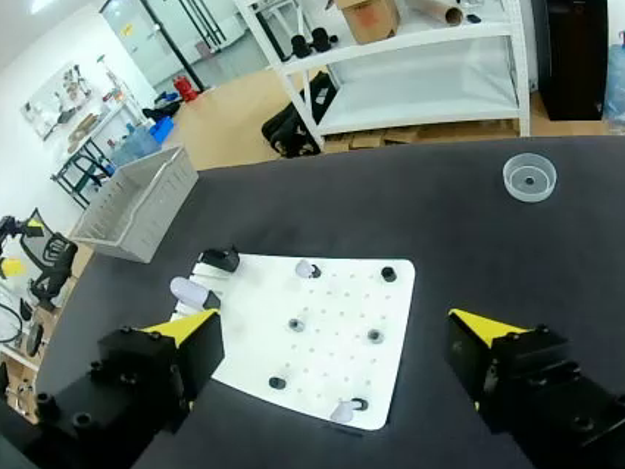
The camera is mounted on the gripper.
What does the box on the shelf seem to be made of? Cardboard
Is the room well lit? Yes, the room is brightly lit.
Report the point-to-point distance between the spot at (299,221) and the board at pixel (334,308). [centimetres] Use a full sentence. The vector from the spot at (299,221) to the board at pixel (334,308) has a length of 14.0 centimetres.
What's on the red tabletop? The tabletop is actually black or dark grey, and it holds a white pegboard, a grey crate and a small clear round dish.
